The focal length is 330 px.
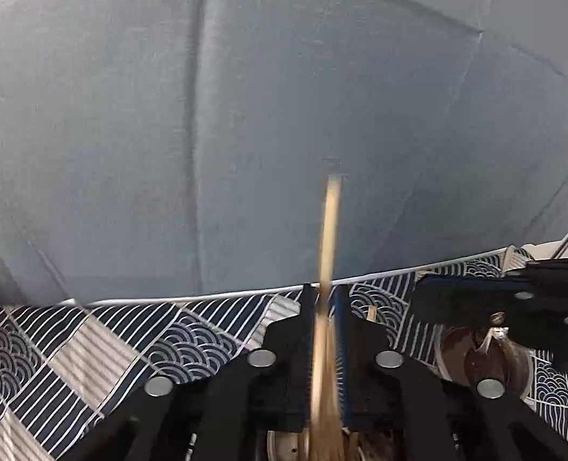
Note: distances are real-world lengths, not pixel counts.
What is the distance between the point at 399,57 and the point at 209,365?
1.007 ft

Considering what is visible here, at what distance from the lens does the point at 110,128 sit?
18.3 cm

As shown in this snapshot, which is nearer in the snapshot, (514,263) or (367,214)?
(367,214)

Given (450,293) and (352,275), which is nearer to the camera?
(450,293)

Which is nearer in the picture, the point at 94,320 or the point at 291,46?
the point at 291,46

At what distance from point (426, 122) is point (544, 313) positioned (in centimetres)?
20.0

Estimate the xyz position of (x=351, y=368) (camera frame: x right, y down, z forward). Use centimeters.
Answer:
(1.6, 3.5, 7.7)

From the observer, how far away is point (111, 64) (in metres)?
0.154

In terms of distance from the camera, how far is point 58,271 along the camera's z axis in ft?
0.850

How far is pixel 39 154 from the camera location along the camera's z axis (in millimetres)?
178

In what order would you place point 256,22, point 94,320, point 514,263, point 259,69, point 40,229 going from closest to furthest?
point 256,22 → point 259,69 → point 40,229 → point 94,320 → point 514,263

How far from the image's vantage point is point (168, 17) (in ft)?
0.476

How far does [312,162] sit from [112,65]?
0.159m

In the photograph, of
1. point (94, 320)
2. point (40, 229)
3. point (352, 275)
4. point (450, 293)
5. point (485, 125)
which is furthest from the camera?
point (352, 275)

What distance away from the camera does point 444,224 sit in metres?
0.365

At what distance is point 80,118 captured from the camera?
171 millimetres

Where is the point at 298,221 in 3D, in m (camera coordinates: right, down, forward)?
(0.013, -0.008, 0.293)

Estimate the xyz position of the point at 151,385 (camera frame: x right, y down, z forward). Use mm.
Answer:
(-33, 37, 69)

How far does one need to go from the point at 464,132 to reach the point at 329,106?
0.142 m

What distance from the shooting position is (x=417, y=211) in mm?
330

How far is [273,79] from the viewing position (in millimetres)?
190

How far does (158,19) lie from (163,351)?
0.279 meters

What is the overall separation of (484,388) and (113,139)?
0.225 meters
